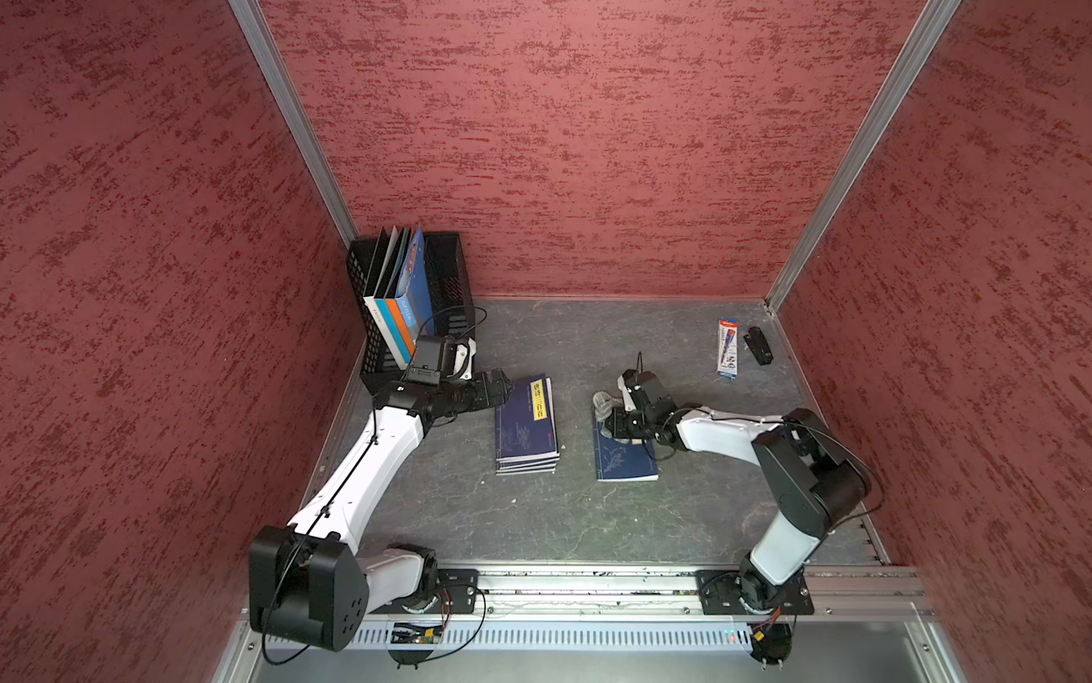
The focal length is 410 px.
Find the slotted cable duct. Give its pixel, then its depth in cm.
(606, 636), 71.8 cm
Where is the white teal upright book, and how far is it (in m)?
(376, 299), 0.803 m
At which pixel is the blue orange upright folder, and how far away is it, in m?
(415, 293), 0.836 m
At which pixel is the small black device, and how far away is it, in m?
(755, 340), 1.097 m
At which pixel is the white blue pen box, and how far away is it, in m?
(727, 328), 1.156 m
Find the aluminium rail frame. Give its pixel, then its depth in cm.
(880, 592), 77.5 cm
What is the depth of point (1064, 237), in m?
0.55
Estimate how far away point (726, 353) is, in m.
1.10
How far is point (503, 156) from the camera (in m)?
0.92
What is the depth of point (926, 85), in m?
0.76
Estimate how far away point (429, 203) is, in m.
1.02
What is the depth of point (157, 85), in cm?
57.1
